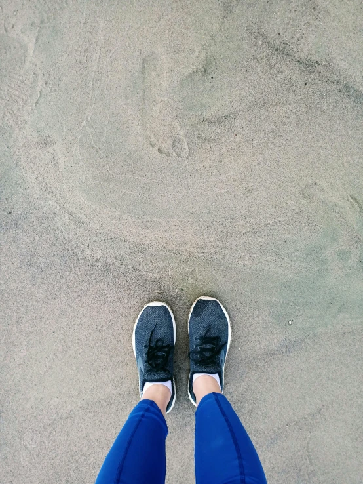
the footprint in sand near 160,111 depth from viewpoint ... 84.7 centimeters.
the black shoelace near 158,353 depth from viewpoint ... 88.6 centimeters.
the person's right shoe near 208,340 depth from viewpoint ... 88.5 centimeters.
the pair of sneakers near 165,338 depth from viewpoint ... 89.9 centimeters.
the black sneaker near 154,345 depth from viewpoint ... 88.5 centimeters.
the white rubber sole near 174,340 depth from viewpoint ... 90.9 centimeters.
